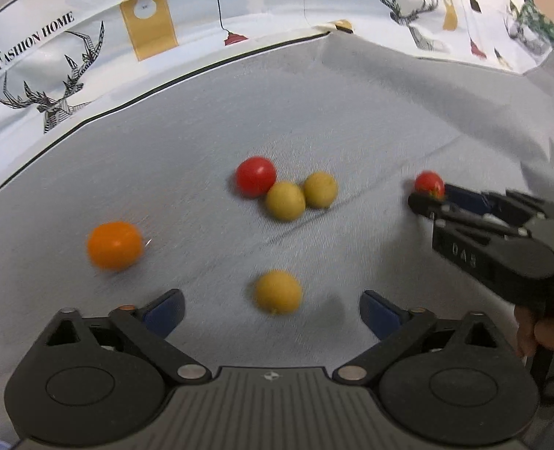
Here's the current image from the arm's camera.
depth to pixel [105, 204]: 0.192m
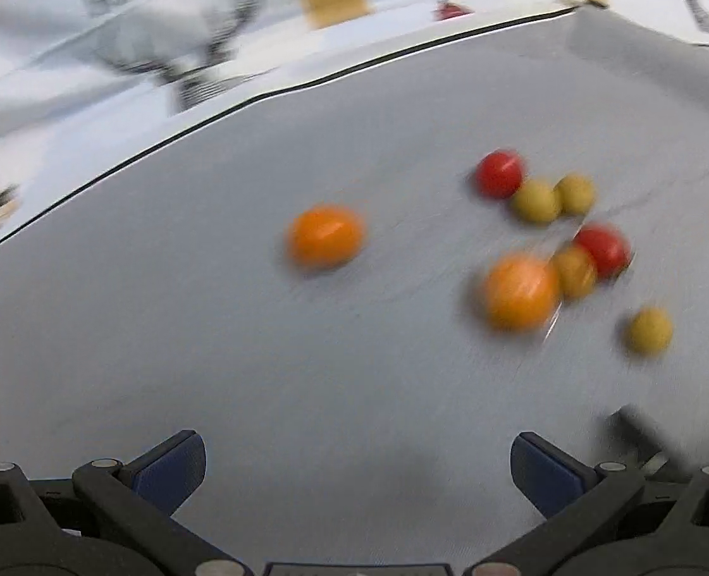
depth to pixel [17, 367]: 0.257m
